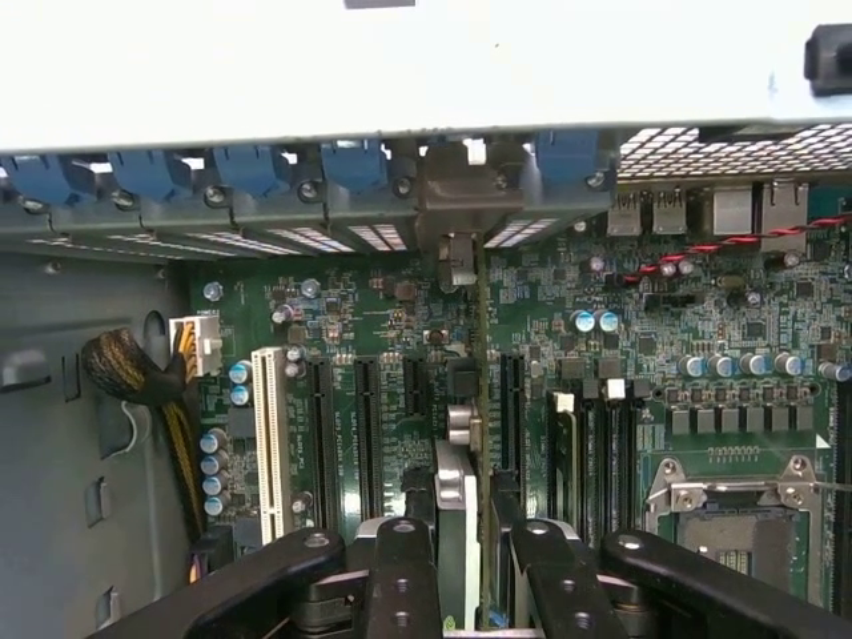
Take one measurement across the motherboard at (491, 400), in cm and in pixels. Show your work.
Physical span ≈ 27.4 cm
Edge pixels: (200, 387), (837, 416)
Span in pixels = √((837 - 200)² + (416 - 387)²) = 638 px
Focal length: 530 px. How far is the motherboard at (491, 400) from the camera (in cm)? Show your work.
Depth = focal length × physical span / span in pixels = 530 × 27.4 / 638 = 22.8 cm
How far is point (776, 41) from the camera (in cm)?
6.9
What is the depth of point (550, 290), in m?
0.221
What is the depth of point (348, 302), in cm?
22.2
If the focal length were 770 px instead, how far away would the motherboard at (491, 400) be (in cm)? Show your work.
Depth = focal length × physical span / span in pixels = 770 × 27.4 / 638 = 33.1 cm
